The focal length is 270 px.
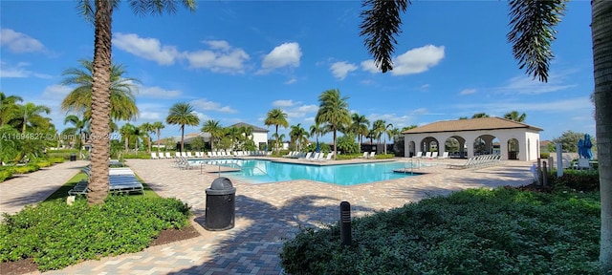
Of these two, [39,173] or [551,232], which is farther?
[39,173]

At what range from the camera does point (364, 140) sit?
174 feet

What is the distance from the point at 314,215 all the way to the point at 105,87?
541cm

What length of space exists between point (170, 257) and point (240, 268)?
126 cm

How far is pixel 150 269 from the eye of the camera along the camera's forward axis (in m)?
3.80

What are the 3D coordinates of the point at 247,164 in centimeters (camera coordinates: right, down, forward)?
(-582, 269, 2708)

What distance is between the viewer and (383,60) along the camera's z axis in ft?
21.7

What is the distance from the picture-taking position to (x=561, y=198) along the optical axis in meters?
6.72

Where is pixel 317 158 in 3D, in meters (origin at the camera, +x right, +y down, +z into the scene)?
(1.23, 2.21, 28.17)

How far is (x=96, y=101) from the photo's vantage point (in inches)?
225

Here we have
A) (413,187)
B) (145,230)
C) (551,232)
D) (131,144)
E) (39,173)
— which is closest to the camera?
(551,232)

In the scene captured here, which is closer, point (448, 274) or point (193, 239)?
point (448, 274)

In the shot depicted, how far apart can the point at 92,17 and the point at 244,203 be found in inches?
259

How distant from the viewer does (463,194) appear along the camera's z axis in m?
6.97

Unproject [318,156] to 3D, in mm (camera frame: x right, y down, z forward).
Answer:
(1335, 1929, 28328)

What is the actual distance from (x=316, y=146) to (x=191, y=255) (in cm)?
2883

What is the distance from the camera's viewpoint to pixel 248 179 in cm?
1511

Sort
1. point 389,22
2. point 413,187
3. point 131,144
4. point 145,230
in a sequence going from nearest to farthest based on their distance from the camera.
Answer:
point 145,230 → point 389,22 → point 413,187 → point 131,144

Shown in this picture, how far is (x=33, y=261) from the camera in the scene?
3.85 metres

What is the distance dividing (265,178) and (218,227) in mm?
10794

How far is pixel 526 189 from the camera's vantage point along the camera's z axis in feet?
28.3

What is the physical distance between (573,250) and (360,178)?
13.7 m

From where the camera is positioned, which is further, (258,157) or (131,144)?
(131,144)
